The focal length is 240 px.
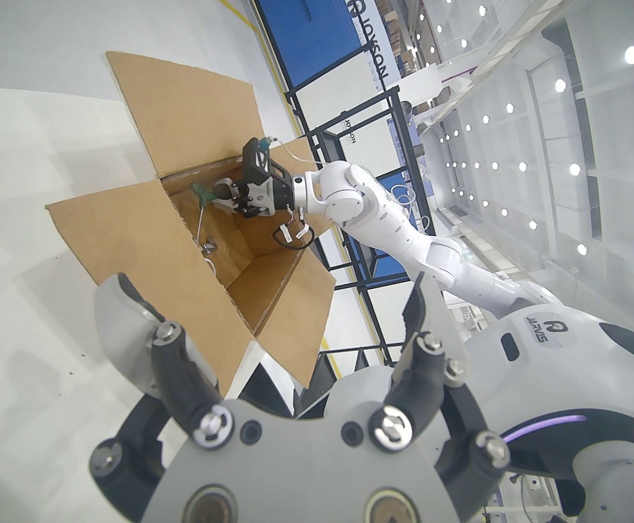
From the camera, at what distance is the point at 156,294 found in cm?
20.7

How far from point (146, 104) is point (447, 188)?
689.9 centimetres

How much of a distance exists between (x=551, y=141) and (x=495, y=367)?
16.432 ft

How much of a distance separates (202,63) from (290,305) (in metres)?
2.130

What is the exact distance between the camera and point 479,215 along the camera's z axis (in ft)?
17.970

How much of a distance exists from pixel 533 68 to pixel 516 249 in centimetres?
310.7

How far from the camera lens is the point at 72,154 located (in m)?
0.307

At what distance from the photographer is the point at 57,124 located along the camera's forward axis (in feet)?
0.967

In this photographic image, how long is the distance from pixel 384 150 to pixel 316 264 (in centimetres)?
283.0

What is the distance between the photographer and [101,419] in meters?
0.271

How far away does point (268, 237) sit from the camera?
1.937ft

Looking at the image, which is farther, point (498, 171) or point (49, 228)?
point (498, 171)

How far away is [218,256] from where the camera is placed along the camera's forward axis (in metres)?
0.515

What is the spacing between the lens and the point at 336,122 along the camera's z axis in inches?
39.13

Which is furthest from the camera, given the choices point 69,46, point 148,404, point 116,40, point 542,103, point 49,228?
point 542,103

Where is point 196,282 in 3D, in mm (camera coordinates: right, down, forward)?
(-114, 17, 252)

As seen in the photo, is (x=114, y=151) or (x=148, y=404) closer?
(x=148, y=404)

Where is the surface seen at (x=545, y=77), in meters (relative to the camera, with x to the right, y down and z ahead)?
(3.551, -2.763, 3.044)

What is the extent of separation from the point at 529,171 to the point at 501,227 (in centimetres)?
140.1

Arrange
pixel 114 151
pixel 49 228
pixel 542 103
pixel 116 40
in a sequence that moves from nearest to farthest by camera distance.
1. pixel 49 228
2. pixel 114 151
3. pixel 116 40
4. pixel 542 103

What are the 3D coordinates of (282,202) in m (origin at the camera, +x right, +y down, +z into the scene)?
(-0.039, -0.118, 0.444)

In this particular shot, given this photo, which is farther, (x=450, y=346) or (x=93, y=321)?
(x=93, y=321)

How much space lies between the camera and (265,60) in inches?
106.15
